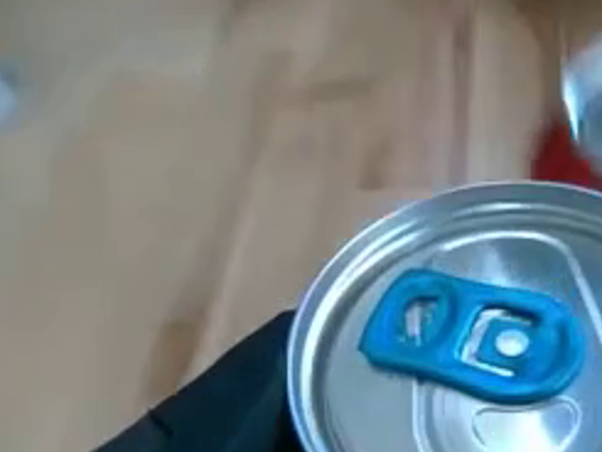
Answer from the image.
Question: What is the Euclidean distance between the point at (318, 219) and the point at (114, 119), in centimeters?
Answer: Roughly 12.0 cm.

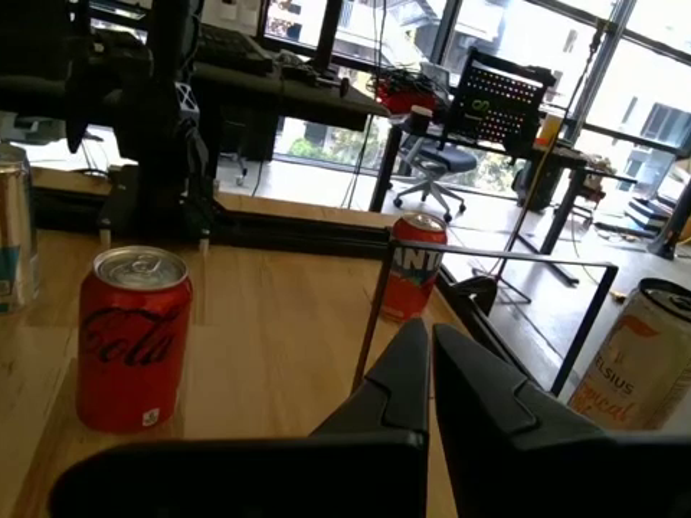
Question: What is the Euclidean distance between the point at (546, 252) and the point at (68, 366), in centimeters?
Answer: Roughly 339.7 cm.

